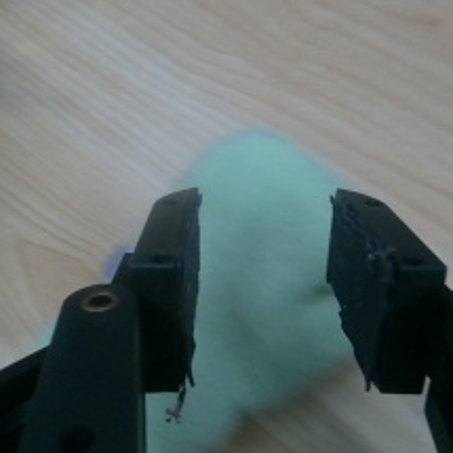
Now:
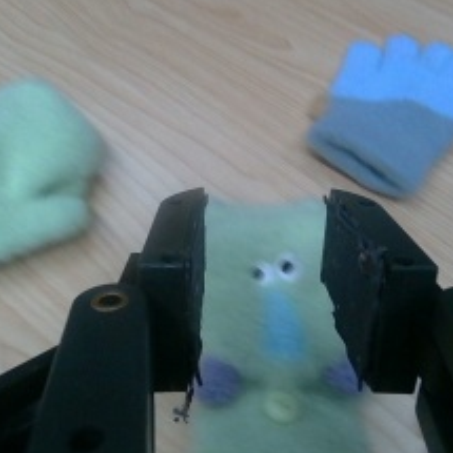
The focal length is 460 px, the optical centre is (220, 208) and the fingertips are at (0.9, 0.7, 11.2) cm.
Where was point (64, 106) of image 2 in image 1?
[308, 162]
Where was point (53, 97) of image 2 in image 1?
[294, 154]
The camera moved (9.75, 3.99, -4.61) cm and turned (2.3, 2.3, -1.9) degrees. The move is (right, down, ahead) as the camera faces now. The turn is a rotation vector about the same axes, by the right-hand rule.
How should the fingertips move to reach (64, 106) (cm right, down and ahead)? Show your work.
Same point in image 1: (308, 162)
Lens distortion: small
With the camera's turn undone = (308, 162) rotated by (-2.3, -2.3, 1.9) degrees = (290, 183)
Disparity in x = 290 - 64 = 226 px
Pixels from centre = 290 - 220 = 70 px
Depth = (focal length * move right - pixels from centre * move ahead) / disparity = (460 * 9.75 - 70 * (-4.61)) / 226 = (4485 - (-322.7)) / 226 = 4807.7 / 226 = 21.3 cm
Right of the camera = (x - centre x) * depth / focal length = (64 - 220) * 21.3 / 460 = -7.2 cm
Down from the camera = (y - centre y) * depth / focal length = (106 - 208) * 21.3 / 460 = -4.7 cm
Offset = (right, down, depth) - fingertips = (-7.2, -4.7, 21.3) - (0.9, 0.7, 11.2) = (-8.1, -5.4, 10.1) cm
If I closed now, would that point be between the fingertips? no
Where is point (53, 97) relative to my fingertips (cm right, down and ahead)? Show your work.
Same point in image 1: (294, 154)
Lens distortion: small
With the camera's turn undone = (294, 154) rotated by (-2.3, -2.3, 1.9) degrees = (276, 175)
Disparity in x = 276 - 53 = 223 px
Pixels from centre = 276 - 220 = 56 px
Depth = (focal length * move right - pixels from centre * move ahead) / disparity = (460 * 9.75 - 56 * (-4.61)) / 223 = (4485 - (-258.16)) / 223 = 4743.16 / 223 = 21.3 cm
Right of the camera = (x - centre x) * depth / focal length = (53 - 220) * 21.3 / 460 = -7.7 cm
Down from the camera = (y - centre y) * depth / focal length = (97 - 208) * 21.3 / 460 = -5.1 cm
Offset = (right, down, depth) - fingertips = (-7.7, -5.1, 21.3) - (0.9, 0.7, 11.2) = (-8.6, -5.8, 10.1) cm
If I closed now, would that point be between the fingertips? no
